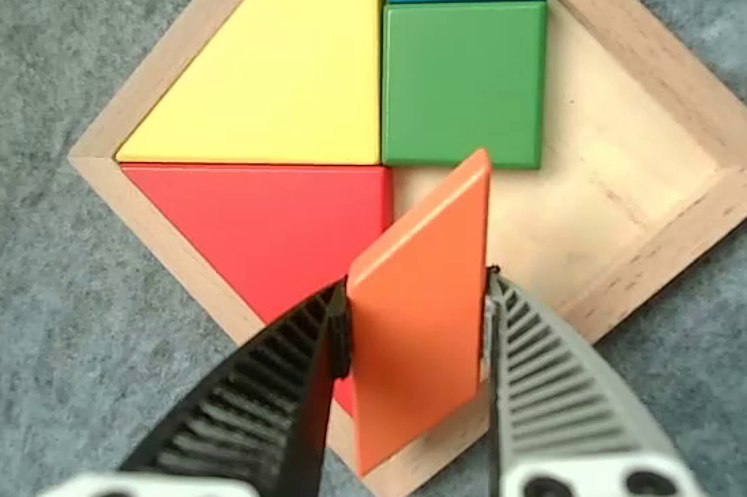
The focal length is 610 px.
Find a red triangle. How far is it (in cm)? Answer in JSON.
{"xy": [281, 229], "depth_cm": 14.7}
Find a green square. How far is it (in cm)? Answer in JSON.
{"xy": [462, 64], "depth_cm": 13.4}
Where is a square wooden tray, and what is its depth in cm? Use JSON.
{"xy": [660, 161], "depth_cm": 13.6}
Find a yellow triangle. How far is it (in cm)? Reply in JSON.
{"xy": [281, 89], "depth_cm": 14.3}
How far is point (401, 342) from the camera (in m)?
0.121
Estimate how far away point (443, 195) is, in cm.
11.1
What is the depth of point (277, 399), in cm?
9.2
